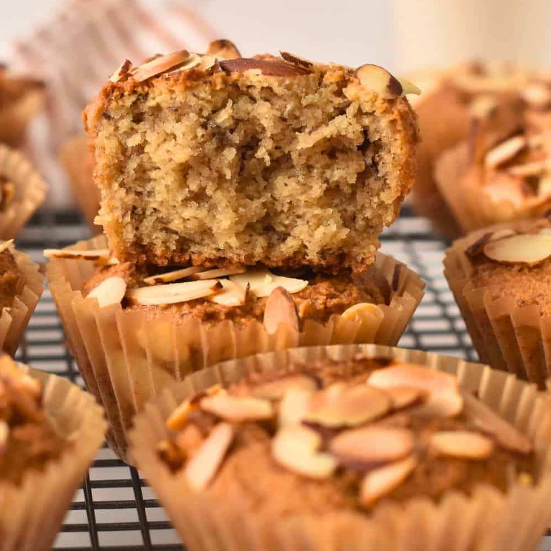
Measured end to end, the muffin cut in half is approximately 6 cm.
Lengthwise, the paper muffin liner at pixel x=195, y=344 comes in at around 6 cm.
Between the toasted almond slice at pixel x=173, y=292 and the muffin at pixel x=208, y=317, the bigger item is the muffin.
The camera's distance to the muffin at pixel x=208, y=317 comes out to 39 cm.
